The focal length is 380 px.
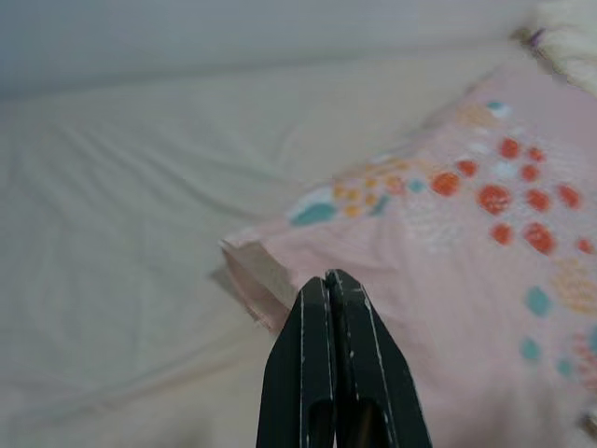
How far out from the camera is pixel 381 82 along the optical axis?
0.83 m

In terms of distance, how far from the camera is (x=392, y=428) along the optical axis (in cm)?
6.3

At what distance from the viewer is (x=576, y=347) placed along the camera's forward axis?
1.169ft

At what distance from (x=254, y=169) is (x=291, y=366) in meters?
0.60

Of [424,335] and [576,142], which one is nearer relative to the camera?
[424,335]

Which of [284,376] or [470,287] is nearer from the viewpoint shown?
[284,376]

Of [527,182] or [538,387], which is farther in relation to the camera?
[527,182]

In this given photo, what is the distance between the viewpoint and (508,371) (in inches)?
13.16

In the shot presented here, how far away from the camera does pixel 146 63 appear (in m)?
0.87

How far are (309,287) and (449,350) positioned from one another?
289 mm

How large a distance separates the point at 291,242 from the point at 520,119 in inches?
14.23

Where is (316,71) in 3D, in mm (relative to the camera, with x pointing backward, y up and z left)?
(-862, 337, -36)

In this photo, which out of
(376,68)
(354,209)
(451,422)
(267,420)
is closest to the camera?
(267,420)

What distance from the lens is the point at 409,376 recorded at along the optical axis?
0.07 meters

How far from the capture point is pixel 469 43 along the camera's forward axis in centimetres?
92.8

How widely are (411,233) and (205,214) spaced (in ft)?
1.09

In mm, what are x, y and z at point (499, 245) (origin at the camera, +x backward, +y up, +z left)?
(-386, -25, -201)

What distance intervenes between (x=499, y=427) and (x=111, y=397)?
39.2cm

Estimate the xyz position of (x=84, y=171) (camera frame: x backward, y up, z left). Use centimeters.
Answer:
(-68.1, 8.9, 38.5)

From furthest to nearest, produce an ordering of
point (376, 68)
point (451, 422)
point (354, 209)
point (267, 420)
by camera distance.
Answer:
point (376, 68)
point (354, 209)
point (451, 422)
point (267, 420)

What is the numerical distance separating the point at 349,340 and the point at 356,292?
0.64 inches

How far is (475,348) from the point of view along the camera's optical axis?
0.34 m

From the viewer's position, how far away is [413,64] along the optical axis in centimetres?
86.7
